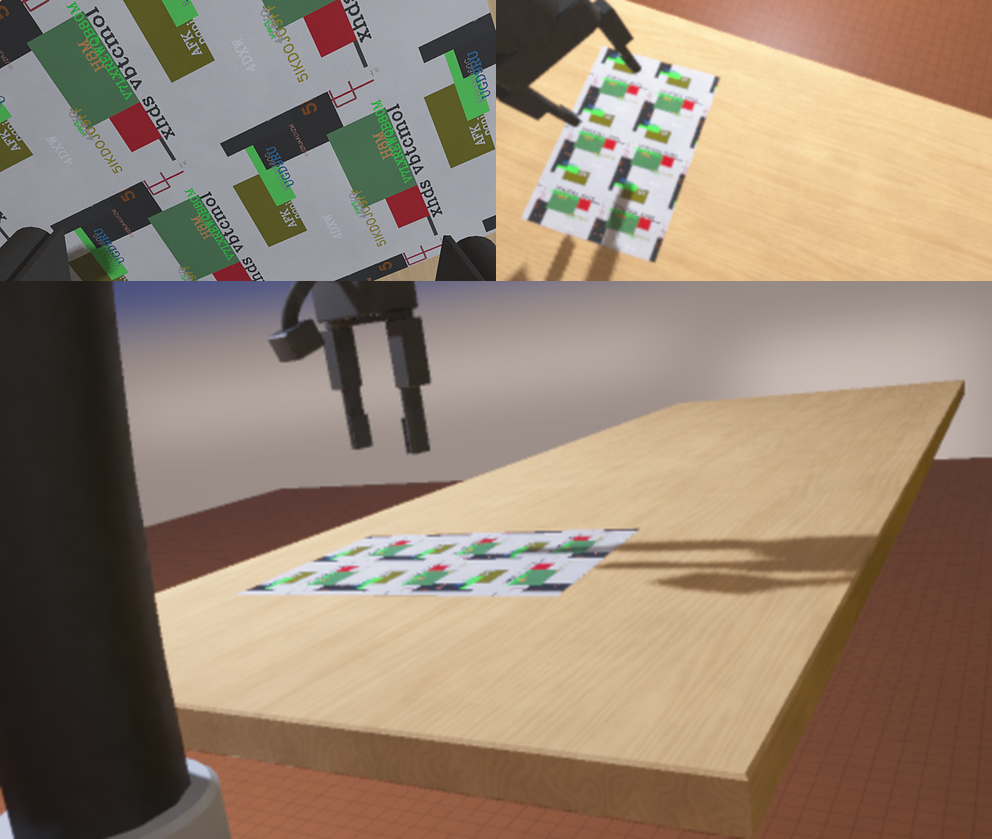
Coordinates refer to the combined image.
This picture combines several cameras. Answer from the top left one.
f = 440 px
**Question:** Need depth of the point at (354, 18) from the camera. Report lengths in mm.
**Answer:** 183mm

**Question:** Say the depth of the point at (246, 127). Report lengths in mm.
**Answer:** 200mm

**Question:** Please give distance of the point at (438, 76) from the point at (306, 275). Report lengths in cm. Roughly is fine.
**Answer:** 12cm

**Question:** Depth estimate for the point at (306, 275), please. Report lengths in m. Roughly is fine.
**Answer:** 0.23m

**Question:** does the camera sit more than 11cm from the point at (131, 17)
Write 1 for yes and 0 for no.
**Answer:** 1

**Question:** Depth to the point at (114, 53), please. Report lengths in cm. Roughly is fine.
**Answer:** 19cm

